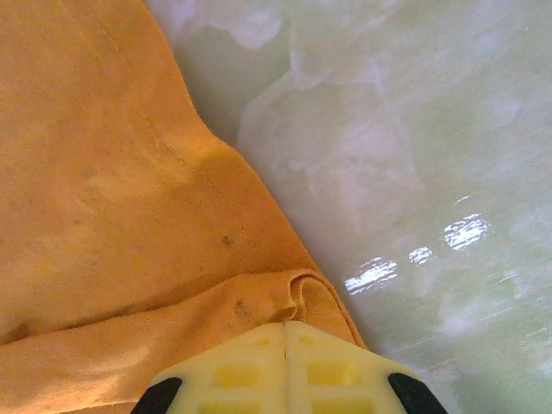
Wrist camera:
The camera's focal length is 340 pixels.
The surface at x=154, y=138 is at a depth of 10 cm.
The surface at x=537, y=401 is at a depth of 12 cm.
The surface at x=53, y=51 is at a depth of 9 cm.
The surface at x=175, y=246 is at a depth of 11 cm.
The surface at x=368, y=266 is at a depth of 11 cm.
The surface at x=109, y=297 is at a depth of 12 cm.
